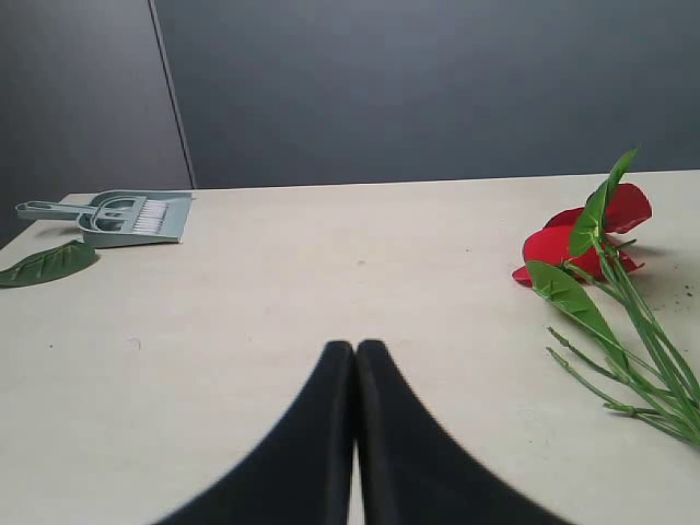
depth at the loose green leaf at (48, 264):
53.8 cm
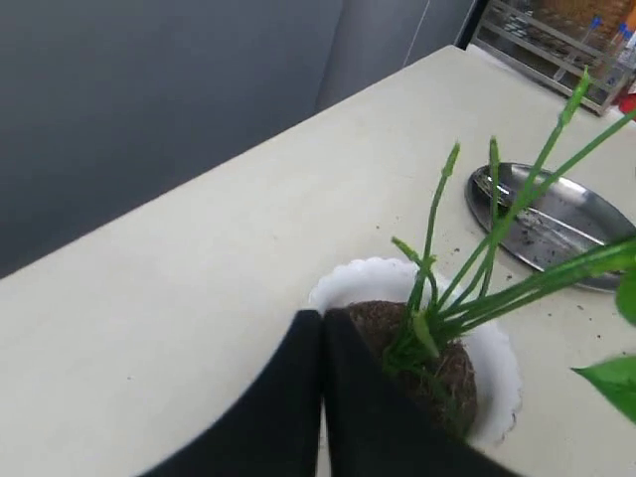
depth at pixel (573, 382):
38.7 cm
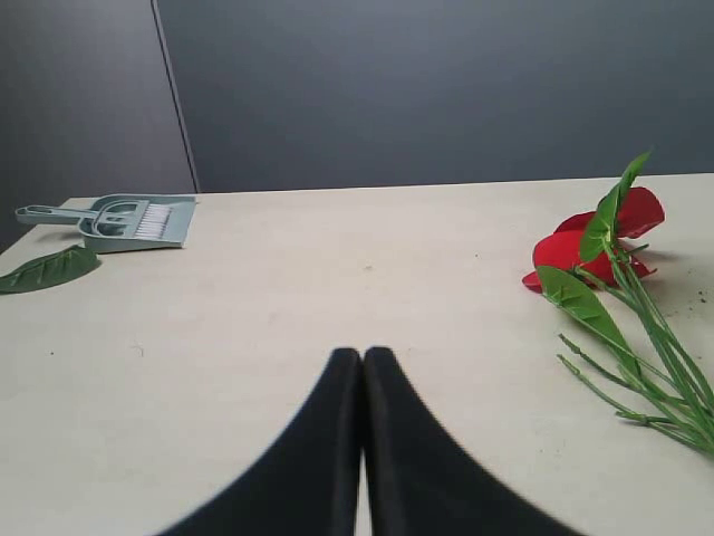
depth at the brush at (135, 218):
66.2 cm
